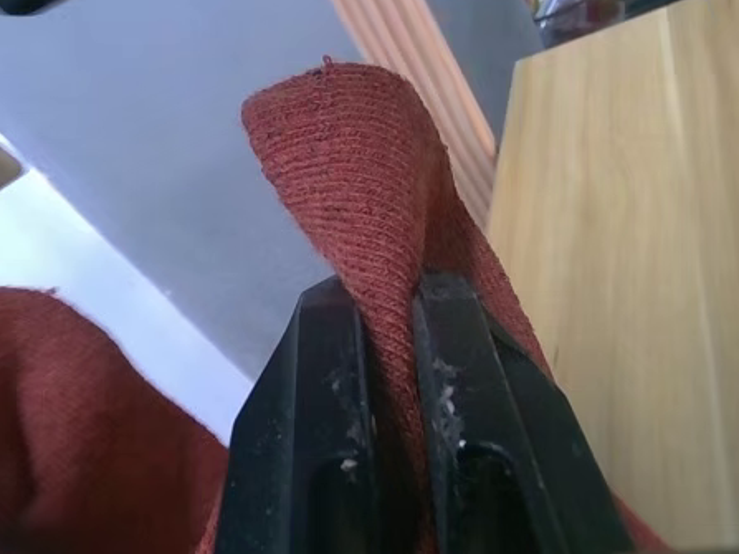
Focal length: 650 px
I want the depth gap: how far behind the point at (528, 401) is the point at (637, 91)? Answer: ~0.323 m.
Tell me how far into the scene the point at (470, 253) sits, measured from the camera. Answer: ~0.106 m.
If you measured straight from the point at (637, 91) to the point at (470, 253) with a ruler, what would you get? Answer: ~0.340 m.
